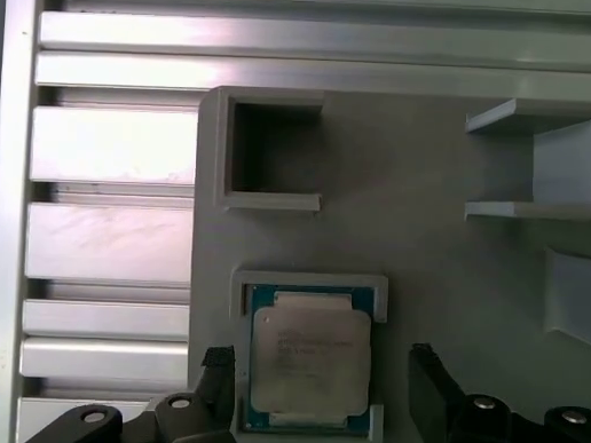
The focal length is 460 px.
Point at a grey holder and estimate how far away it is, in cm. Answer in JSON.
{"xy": [546, 165], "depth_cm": 17.4}
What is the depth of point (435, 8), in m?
0.191
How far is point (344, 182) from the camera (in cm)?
18.2
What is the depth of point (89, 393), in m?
0.187
